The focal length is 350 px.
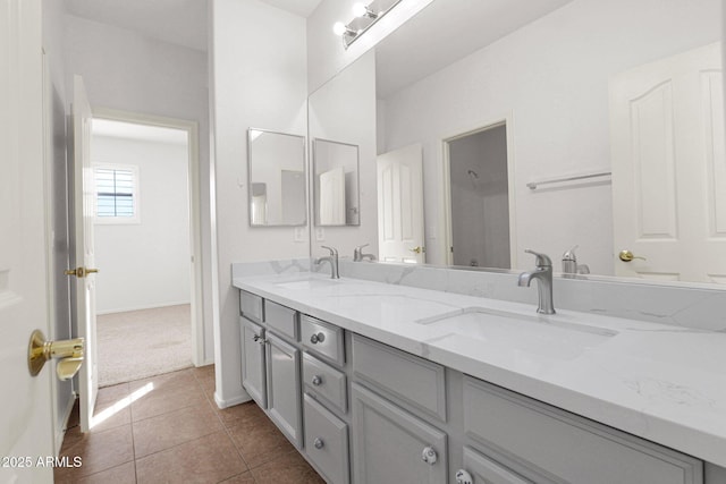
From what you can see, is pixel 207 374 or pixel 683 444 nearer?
pixel 683 444

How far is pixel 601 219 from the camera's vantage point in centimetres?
107

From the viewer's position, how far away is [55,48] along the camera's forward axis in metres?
2.12

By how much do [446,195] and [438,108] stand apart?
1.28 ft

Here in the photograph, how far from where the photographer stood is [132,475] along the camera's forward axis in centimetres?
163

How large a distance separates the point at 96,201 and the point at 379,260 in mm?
5087

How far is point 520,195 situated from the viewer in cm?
128

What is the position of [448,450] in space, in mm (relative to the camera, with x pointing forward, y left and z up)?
(856, -208, -508)

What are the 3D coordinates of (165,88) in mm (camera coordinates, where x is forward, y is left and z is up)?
(2908, 1636, 1265)

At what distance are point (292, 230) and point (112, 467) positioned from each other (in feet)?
5.19

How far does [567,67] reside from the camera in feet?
3.72

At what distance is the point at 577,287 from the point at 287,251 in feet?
5.99

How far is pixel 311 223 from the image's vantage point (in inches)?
101

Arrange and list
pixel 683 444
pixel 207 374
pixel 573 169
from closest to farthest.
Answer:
pixel 683 444 < pixel 573 169 < pixel 207 374

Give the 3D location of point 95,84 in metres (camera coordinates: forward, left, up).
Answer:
(2.63, 1.99, 1.18)

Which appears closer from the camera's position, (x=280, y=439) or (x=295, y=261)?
(x=280, y=439)

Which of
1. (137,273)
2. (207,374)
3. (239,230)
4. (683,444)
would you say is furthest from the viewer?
(137,273)

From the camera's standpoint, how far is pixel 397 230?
72.2 inches

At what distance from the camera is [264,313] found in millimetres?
1860

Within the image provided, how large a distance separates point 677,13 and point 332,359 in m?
1.42

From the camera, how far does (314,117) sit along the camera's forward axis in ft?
8.23

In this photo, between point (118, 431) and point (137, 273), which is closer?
point (118, 431)

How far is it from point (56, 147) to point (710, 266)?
9.84 ft
